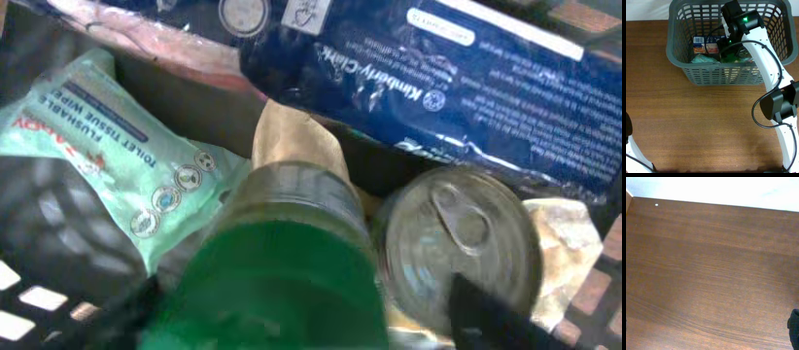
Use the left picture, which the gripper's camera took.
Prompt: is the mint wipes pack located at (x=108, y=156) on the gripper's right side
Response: No.

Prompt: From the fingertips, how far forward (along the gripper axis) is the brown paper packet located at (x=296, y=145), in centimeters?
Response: ~5.7 cm.

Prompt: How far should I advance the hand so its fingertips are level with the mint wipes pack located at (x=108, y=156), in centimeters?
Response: ~6.8 cm.

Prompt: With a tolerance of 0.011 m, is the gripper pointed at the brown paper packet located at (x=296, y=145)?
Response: No.

